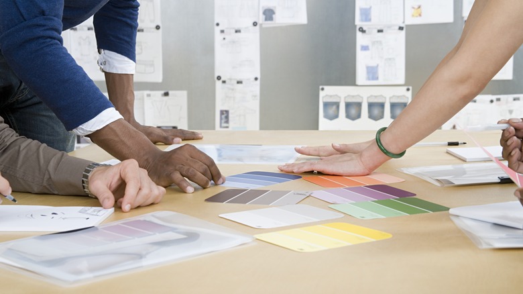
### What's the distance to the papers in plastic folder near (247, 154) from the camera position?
1.8 metres

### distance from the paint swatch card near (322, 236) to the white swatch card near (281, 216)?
0.1 metres

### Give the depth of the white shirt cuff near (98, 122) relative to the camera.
1.5 metres

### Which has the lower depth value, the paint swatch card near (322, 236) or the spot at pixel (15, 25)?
The paint swatch card near (322, 236)

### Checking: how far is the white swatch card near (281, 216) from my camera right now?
1.3 metres

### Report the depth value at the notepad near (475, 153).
1.7 metres

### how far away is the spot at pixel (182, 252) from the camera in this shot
1.1 metres

